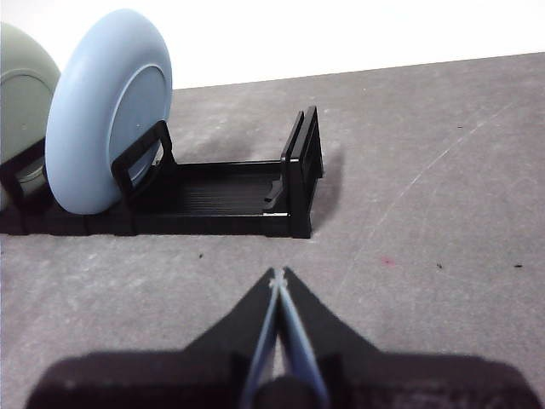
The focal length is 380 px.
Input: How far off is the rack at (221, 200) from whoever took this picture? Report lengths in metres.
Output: Around 0.403 meters.
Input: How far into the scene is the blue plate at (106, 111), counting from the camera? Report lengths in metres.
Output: Around 0.308 meters.
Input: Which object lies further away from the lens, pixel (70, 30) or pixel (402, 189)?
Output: Pixel (70, 30).
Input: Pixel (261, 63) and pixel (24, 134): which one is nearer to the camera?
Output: Pixel (24, 134).
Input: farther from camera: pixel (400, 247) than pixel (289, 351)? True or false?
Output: True.
